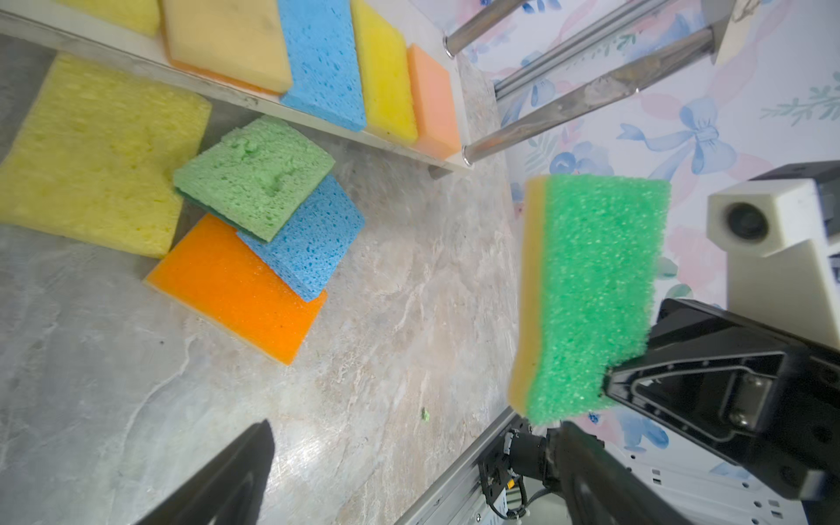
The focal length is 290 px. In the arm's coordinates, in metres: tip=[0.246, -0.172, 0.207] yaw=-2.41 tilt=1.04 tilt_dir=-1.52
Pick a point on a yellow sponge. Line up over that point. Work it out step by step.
Yellow sponge: at (112, 128)
Spot straight below the gripper: (215, 393)
Gap right in the image ~ -0.087 m
Gap up in the image ~ 0.157 m
Image right, in the arm's axes = (cos(yaw), sin(yaw)) = (cos(-2.41), sin(-2.41)) = (-0.744, -0.668)
Image up, in the arm's axes = (-sin(yaw), cos(yaw)) = (0.668, -0.744)
Move = gap right * image right + gap up * image up = -0.087 * (-0.744, -0.668) + 0.157 * (0.668, -0.744) = (0.170, -0.059) m
Goal = tip + move = (0.246, -0.172) + (0.170, -0.059) = (0.416, -0.231) m
Length of the move = sqrt(0.170**2 + (-0.059)**2) = 0.180 m
Already lined up (within 0.02 m)? 0.180 >= 0.02, so no
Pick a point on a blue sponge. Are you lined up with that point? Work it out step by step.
Blue sponge: at (304, 252)
Spot straight below the gripper: (215, 393)
Gap right in the image ~ 0.042 m
Gap up in the image ~ 0.107 m
Image right, in the arm's axes = (cos(yaw), sin(yaw)) = (cos(-2.41), sin(-2.41)) = (-0.744, -0.668)
Image up, in the arm's axes = (-sin(yaw), cos(yaw)) = (0.668, -0.744)
Move = gap right * image right + gap up * image up = 0.042 * (-0.744, -0.668) + 0.107 * (0.668, -0.744) = (0.040, -0.108) m
Goal = tip + move = (0.246, -0.172) + (0.040, -0.108) = (0.286, -0.280) m
Length of the move = sqrt(0.040**2 + (-0.108)**2) = 0.115 m
Lined up (within 0.02 m)? 0.115 >= 0.02, so no
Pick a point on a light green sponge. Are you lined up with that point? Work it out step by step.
Light green sponge: at (593, 219)
Spot straight below the gripper: (215, 393)
Gap right in the image ~ 0.074 m
Gap up in the image ~ 0.081 m
Image right, in the arm's axes = (cos(yaw), sin(yaw)) = (cos(-2.41), sin(-2.41)) = (-0.744, -0.668)
Image up, in the arm's axes = (-sin(yaw), cos(yaw)) = (0.668, -0.744)
Move = gap right * image right + gap up * image up = 0.074 * (-0.744, -0.668) + 0.081 * (0.668, -0.744) = (-0.001, -0.110) m
Goal = tip + move = (0.246, -0.172) + (-0.001, -0.110) = (0.245, -0.282) m
Length of the move = sqrt((-0.001)**2 + (-0.110)**2) = 0.110 m
Lined up (within 0.02 m)? 0.110 >= 0.02, so no
